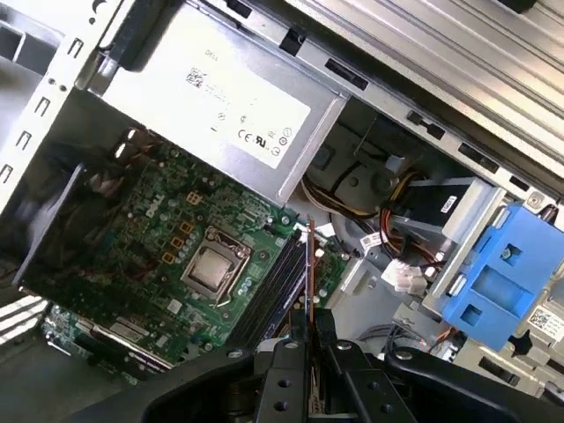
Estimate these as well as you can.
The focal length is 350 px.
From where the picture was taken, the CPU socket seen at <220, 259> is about 36.0 cm away.
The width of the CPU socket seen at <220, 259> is 4.9 cm.
